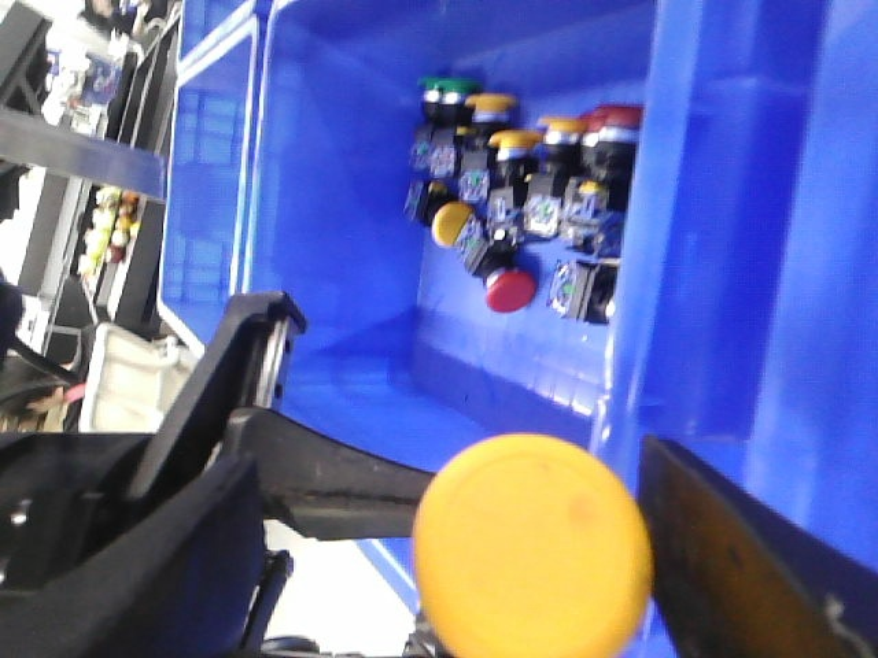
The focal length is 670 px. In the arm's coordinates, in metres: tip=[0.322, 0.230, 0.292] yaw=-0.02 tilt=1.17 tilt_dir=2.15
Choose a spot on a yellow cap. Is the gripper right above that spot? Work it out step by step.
Yellow cap: at (535, 558)
Spot straight below the gripper: (452, 498)
Offset right in the picture ~ 0.017 m
Offset up in the picture ~ -0.012 m
Picture right, in the arm's axes = (cos(yaw), sin(yaw)) = (cos(-0.02), sin(-0.02)) = (1.000, -0.020)
Picture up, in the arm's axes = (-sin(yaw), cos(yaw)) = (0.020, 1.000)
Move = offset right * picture right + offset up * picture up = 0.017 * (1.000, -0.020) + (-0.012) * (0.020, 1.000) = (0.017, -0.012) m
Target = tip + move = (0.322, 0.230) + (0.017, -0.012) = (0.339, 0.218) m
Length of the move = sqrt(0.017**2 + (-0.012)**2) = 0.021 m
Lined up (within 0.02 m)? 0.021 >= 0.02, so no
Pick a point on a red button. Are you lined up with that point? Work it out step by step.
Red button: at (511, 294)
Spot straight below the gripper: (452, 498)
Offset right in the picture ~ -0.207 m, after correcting for the viewing angle (in raw pixels, the point is right of the landing spot)
Offset up in the picture ~ 0.214 m
Picture right, in the arm's axes = (cos(yaw), sin(yaw)) = (cos(-0.02), sin(-0.02)) = (1.000, -0.020)
Picture up, in the arm's axes = (-sin(yaw), cos(yaw)) = (0.020, 1.000)
Move = offset right * picture right + offset up * picture up = -0.207 * (1.000, -0.020) + 0.214 * (0.020, 1.000) = (-0.203, 0.218) m
Target = tip + move = (0.322, 0.230) + (-0.203, 0.218) = (0.119, 0.448) m
Length of the move = sqrt((-0.203)**2 + 0.218**2) = 0.298 m
Lined up (within 0.02 m)? 0.298 >= 0.02, so no
